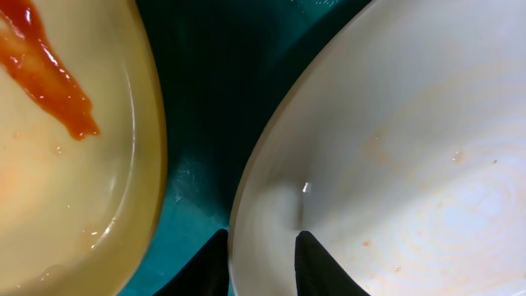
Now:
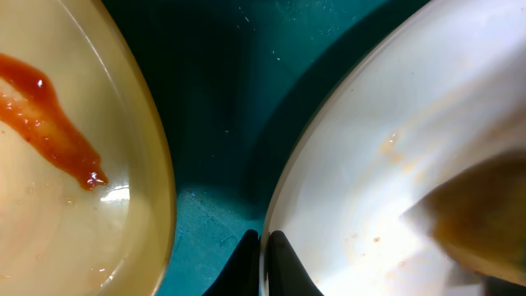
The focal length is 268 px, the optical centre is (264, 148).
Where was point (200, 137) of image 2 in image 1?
[200, 89]
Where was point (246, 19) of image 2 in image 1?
moved
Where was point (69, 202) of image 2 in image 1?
[58, 152]
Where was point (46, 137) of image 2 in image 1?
[33, 75]
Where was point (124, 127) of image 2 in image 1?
[117, 69]
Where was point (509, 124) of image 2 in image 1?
out of view
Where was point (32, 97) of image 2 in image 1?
[17, 27]
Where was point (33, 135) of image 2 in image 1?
[18, 71]
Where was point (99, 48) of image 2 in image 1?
out of view
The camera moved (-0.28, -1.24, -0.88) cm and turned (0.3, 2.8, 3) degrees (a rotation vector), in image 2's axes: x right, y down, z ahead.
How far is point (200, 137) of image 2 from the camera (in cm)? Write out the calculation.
Same point in image 1: (200, 89)
Lens distortion: small
With the camera's turn undone = (200, 89) rotated by (-0.3, -2.8, -3) degrees = (183, 94)
Shift in y = 94 - 137 = -43 px
Pixels from centre = 94 - 148 = -54 px
Depth = (focal length · move down - pixels from centre · move ahead) / shift = (268 · (-1.24) - (-54) · (-0.88)) / (-43) = (-332.32 - 47.52) / (-43) = -379.84 / (-43) = 8.8 cm
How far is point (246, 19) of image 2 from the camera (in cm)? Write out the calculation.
Same point in image 1: it moved, so can't triangulate
Estimated depth ≈ 7.4 cm
